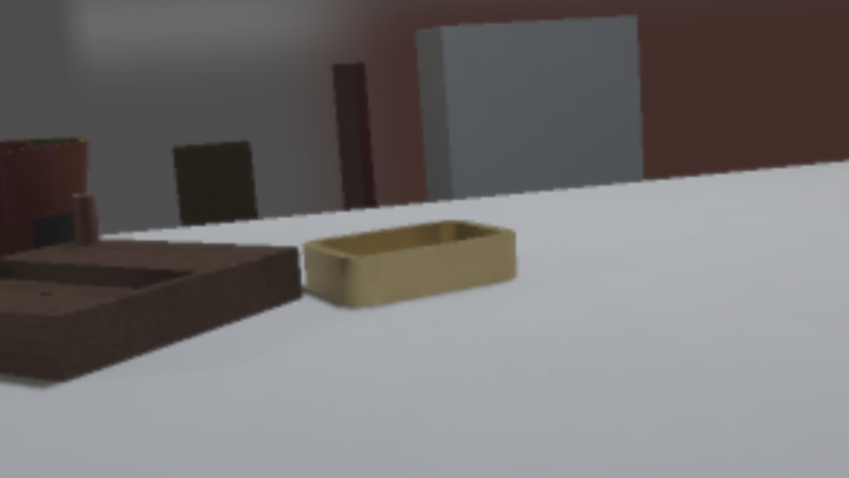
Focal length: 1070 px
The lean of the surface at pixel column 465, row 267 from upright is 0°.
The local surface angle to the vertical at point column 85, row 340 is 0°.
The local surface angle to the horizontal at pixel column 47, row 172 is 81°.
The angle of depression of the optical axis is 10°.
